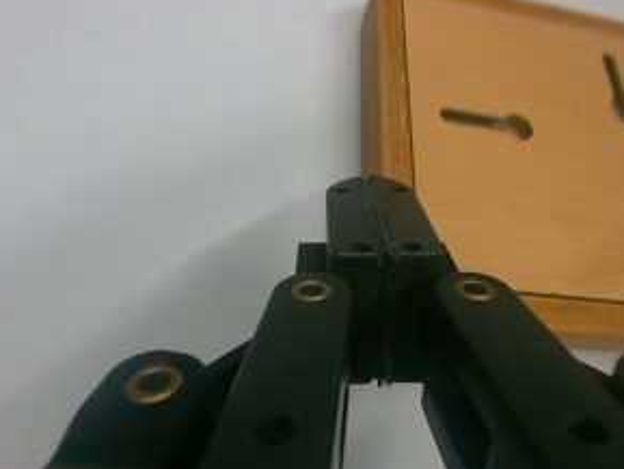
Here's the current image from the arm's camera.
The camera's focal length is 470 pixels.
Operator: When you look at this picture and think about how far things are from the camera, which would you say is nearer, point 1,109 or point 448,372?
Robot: Point 448,372
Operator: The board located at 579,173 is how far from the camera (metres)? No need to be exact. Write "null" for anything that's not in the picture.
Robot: 0.16 m
